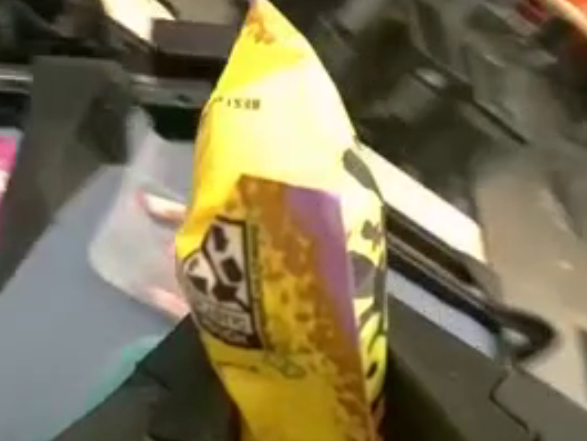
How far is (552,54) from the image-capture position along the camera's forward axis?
14.618 ft

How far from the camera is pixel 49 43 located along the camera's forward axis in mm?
243

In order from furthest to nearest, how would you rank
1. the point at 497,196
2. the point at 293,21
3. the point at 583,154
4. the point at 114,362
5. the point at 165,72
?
the point at 583,154
the point at 497,196
the point at 293,21
the point at 114,362
the point at 165,72

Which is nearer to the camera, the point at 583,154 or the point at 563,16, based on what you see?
the point at 563,16

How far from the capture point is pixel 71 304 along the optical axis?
480 millimetres

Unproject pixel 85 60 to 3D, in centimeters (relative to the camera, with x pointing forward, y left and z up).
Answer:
(22.7, 6.8, 5.2)

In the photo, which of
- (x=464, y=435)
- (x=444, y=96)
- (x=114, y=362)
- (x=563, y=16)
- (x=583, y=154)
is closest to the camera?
(x=464, y=435)

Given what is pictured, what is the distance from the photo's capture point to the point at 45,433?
0.419 meters

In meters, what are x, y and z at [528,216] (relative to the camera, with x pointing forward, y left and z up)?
(3.282, -1.031, 0.024)

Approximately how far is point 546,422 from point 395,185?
2.614 feet

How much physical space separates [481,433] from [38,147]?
18.9 cm

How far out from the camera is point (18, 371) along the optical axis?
1.406 ft

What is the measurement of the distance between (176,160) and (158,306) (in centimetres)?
15.7

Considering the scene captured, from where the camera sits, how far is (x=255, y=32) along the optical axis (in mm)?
86

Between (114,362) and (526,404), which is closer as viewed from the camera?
(526,404)

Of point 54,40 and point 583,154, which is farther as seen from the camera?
point 583,154

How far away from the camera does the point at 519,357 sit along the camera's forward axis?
0.808m

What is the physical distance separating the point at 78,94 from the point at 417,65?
2.108 meters

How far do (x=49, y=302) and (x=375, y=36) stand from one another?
6.972 feet

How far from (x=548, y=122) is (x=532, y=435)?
428.7 cm

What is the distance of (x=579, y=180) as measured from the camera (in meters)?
3.749

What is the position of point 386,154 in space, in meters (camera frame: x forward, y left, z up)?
(2.484, -0.311, 0.229)

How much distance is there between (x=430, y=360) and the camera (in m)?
0.081
